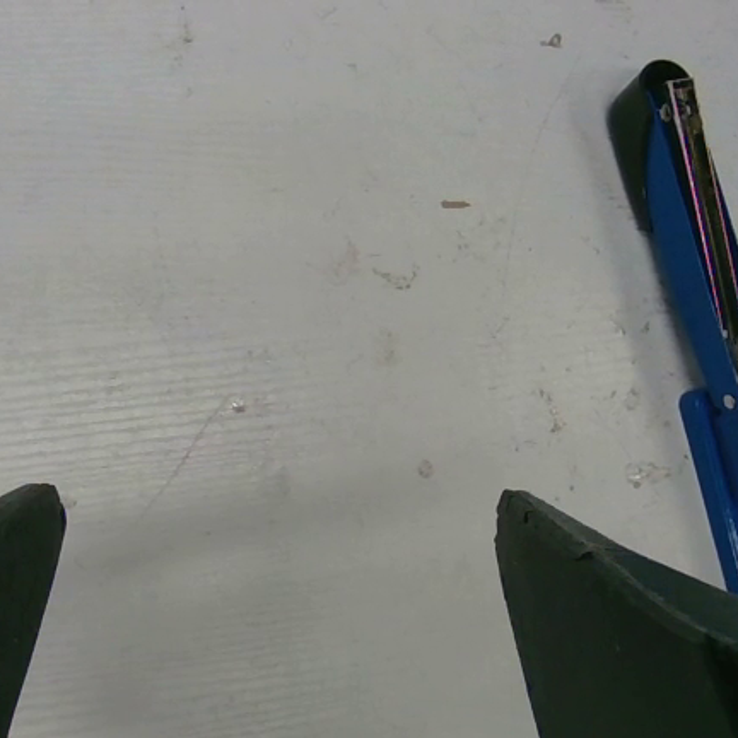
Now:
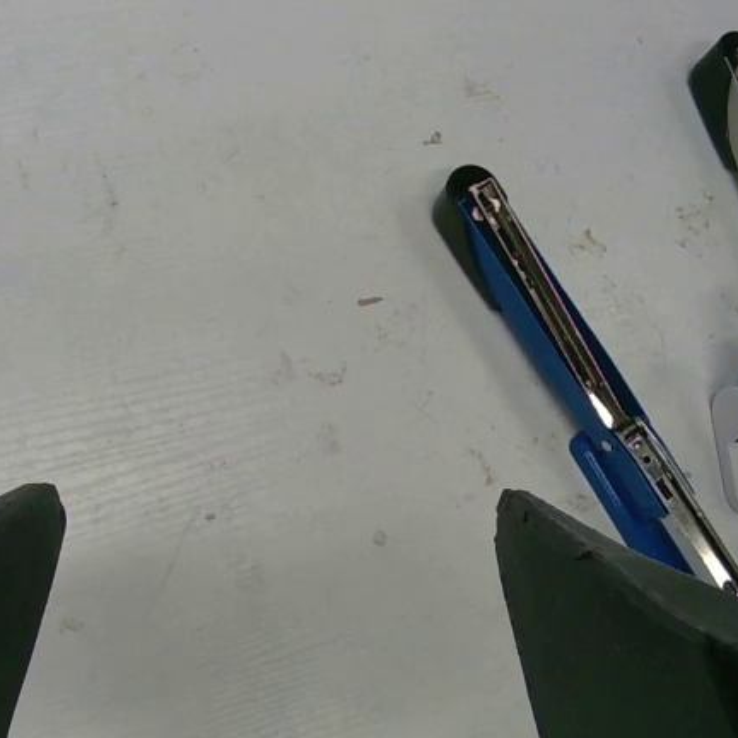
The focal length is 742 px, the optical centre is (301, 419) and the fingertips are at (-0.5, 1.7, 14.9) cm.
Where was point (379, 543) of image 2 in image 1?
[424, 474]
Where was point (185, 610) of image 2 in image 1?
[195, 510]
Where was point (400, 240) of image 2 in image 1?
[500, 142]
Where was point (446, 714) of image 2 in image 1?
[468, 681]
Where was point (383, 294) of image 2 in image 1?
[471, 200]
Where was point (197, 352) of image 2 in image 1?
[254, 223]
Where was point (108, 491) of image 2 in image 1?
[129, 358]
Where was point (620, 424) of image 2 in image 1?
out of view
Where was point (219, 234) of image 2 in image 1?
[300, 98]
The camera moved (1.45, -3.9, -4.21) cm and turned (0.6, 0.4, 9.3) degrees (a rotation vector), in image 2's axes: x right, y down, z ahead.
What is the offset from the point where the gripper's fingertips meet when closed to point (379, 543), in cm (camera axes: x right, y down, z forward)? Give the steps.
Same point in image 1: (424, 474)
Lens distortion: small
Without the rotation = (424, 474) rotated by (-0.6, -0.4, -9.3) degrees = (427, 462)
Shift in y = 462 - 543 = -81 px
Pixels from centre = 462 - 419 = 43 px
Depth = (focal length * move down - pixels from centre * move ahead) / shift = (742 * (-3.9) - 43 * (-4.21)) / (-81) = (-2893.8 - (-181.03)) / (-81) = -2712.77 / (-81) = 33.5 cm
Right of the camera = (x - centre x) * depth / focal length = (379 - 301) * 33.5 / 742 = 3.5 cm
Down from the camera = (y - centre y) * depth / focal length = (543 - 419) * 33.5 / 742 = 5.6 cm
Offset = (right, down, depth) - fingertips = (3.5, 5.6, 33.5) - (-0.5, 1.7, 14.9) = (4.0, 3.9, 18.6) cm
Between the fingers? no
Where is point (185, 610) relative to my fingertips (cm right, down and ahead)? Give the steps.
Same point in image 1: (195, 510)
Lens distortion: small
Without the rotation = (195, 510) rotated by (-0.6, -0.4, -9.3) degrees = (206, 534)
Shift in y = 534 - 610 = -76 px
Pixels from centre = 534 - 419 = 115 px
Depth = (focal length * move down - pixels from centre * move ahead) / shift = (742 * (-3.9) - 115 * (-4.21)) / (-76) = (-2893.8 - (-484.15)) / (-76) = -2409.65 / (-76) = 31.7 cm
Right of the camera = (x - centre x) * depth / focal length = (185 - 301) * 31.7 / 742 = -5.0 cm
Down from the camera = (y - centre y) * depth / focal length = (610 - 419) * 31.7 / 742 = 8.2 cm
Offset = (right, down, depth) - fingertips = (-5.0, 8.2, 31.7) - (-0.5, 1.7, 14.9) = (-4.5, 6.5, 16.8) cm
Between the fingers? no
